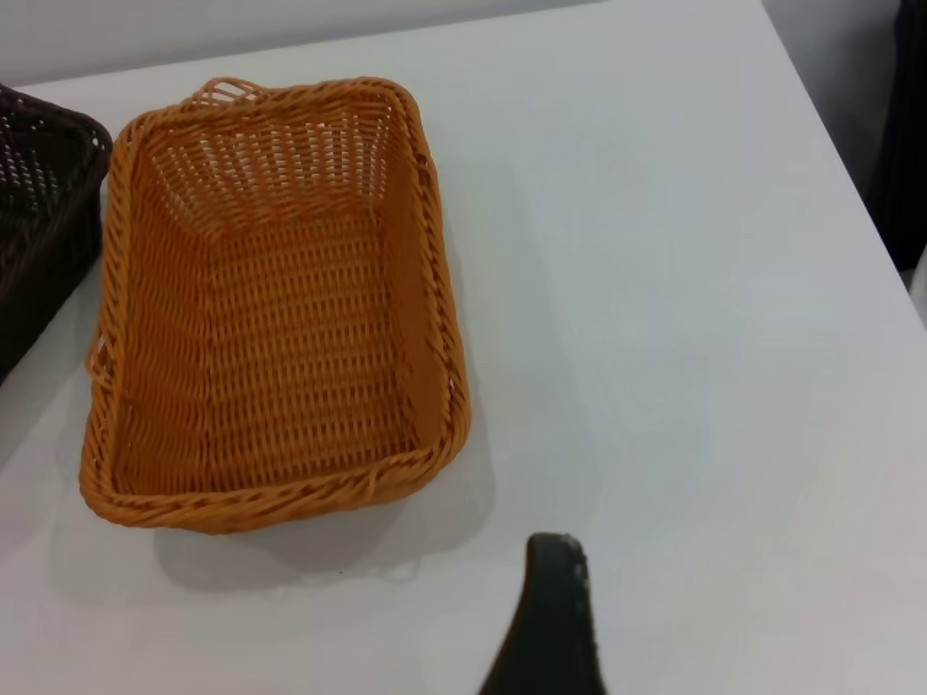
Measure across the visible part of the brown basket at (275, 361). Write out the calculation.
Physical size ≈ 19.0 cm
Edge pixels: (103, 305), (452, 305)
Size in pixels = 452 - 103 = 349 px
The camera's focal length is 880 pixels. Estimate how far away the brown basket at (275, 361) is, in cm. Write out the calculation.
Depth = focal length × physical size / size in pixels = 880 × 19.0 / 349 = 47.9 cm
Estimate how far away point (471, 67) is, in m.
0.637
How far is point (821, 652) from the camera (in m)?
0.414
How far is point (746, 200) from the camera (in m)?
0.563
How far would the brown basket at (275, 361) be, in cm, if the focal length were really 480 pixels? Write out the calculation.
Depth = focal length × physical size / size in pixels = 480 × 19.0 / 349 = 26.1 cm
